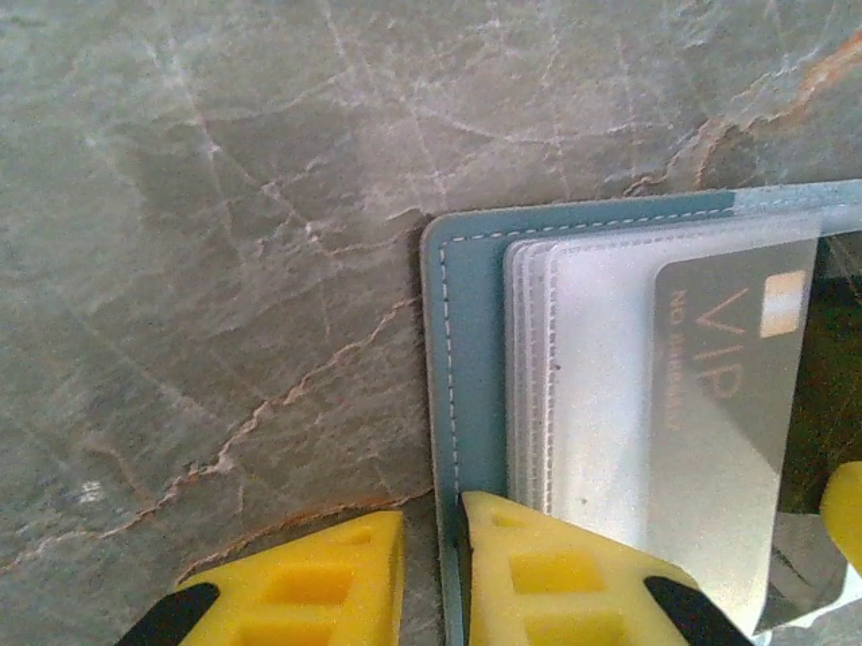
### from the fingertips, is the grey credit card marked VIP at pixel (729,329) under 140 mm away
yes

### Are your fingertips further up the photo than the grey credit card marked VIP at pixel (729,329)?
no

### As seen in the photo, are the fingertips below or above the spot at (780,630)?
above

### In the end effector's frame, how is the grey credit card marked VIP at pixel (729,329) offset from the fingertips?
50 mm to the right, 32 mm up, 12 mm forward

